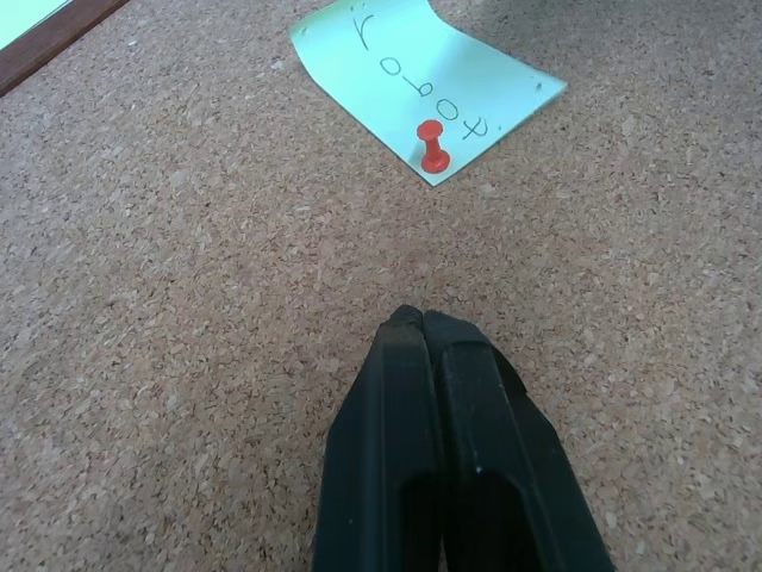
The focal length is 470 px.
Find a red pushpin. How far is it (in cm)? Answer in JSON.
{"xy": [431, 144], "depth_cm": 12.0}
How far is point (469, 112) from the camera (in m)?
0.14
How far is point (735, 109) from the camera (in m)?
0.13
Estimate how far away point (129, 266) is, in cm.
12.0
